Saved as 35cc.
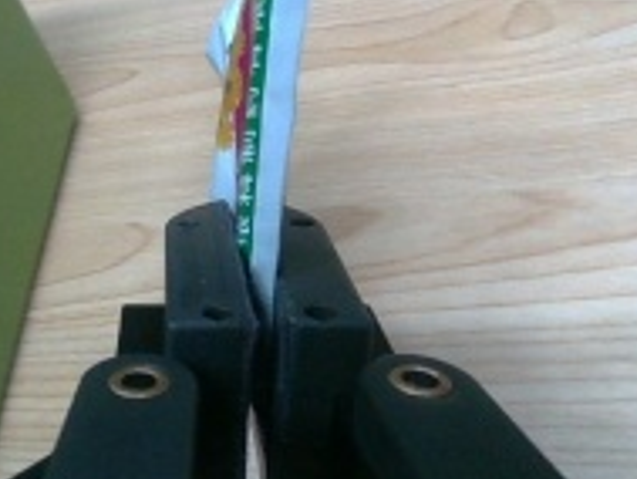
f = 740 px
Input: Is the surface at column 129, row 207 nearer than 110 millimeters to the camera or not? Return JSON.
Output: {"answer": false}
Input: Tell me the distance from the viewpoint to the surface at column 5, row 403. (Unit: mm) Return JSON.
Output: {"answer_mm": 147}
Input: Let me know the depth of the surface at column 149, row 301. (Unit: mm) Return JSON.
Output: {"answer_mm": 158}
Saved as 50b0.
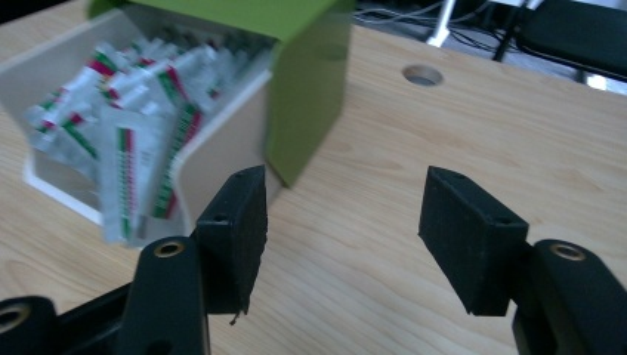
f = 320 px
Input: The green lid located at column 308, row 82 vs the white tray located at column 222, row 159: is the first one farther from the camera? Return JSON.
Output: {"answer": true}
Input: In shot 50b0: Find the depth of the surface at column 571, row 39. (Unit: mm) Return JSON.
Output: {"answer_mm": 834}
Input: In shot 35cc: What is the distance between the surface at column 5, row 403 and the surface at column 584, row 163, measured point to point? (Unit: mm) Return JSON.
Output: {"answer_mm": 130}
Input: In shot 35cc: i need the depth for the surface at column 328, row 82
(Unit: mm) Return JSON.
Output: {"answer_mm": 193}
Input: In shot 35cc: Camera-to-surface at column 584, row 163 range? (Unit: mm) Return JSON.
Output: {"answer_mm": 162}
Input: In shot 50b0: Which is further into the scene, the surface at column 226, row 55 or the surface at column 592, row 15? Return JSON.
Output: {"answer": "surface at column 592, row 15"}
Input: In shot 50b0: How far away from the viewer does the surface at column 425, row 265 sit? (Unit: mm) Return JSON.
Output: {"answer_mm": 229}
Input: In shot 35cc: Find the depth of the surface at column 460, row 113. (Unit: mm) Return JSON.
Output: {"answer_mm": 177}
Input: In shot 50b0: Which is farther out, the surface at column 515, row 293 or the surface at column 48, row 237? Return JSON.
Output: {"answer": "surface at column 48, row 237"}
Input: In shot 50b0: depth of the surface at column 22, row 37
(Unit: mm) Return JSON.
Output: {"answer_mm": 440}
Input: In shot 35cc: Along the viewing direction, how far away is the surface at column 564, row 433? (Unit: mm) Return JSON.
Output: {"answer_mm": 128}
